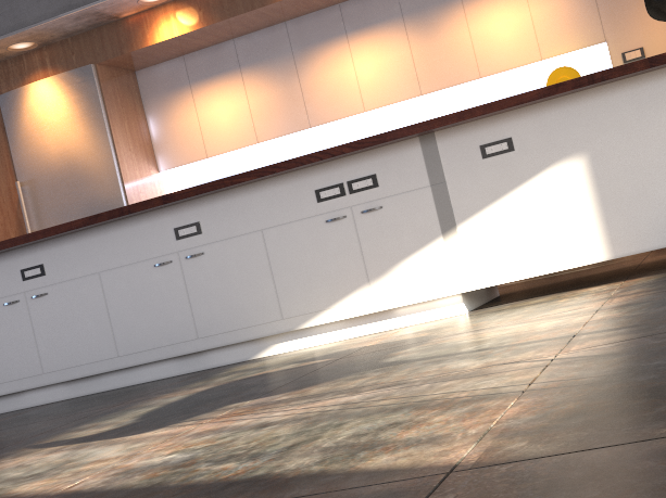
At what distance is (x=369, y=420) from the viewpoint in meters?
2.22

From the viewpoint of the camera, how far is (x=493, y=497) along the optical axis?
4.28ft

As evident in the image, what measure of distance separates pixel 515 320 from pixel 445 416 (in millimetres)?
1793

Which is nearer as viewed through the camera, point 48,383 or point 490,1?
point 48,383

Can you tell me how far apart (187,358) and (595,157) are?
8.09 ft

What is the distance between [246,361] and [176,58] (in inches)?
153

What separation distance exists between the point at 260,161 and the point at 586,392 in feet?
21.5

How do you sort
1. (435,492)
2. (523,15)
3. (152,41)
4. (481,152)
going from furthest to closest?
1. (152,41)
2. (523,15)
3. (481,152)
4. (435,492)

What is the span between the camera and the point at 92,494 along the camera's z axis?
2171 millimetres

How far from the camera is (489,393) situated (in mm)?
2175

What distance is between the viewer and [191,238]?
5255 millimetres

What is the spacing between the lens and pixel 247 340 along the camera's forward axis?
17.0 ft

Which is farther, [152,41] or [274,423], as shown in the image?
[152,41]

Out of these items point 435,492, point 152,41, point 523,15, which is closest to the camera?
point 435,492

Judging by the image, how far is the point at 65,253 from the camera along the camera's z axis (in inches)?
219

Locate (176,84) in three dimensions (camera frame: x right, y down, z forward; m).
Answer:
(-1.32, -1.40, 8.26)

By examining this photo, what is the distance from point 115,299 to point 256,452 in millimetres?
3457

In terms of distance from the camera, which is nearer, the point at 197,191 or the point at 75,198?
the point at 197,191

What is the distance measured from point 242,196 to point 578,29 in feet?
10.6

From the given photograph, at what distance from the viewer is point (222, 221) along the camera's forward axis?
17.0 ft

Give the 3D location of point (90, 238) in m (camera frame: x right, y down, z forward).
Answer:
(-1.34, -0.06, 5.49)

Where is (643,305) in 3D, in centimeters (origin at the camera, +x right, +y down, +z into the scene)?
(104, 19, 317)

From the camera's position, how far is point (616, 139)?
4.38m
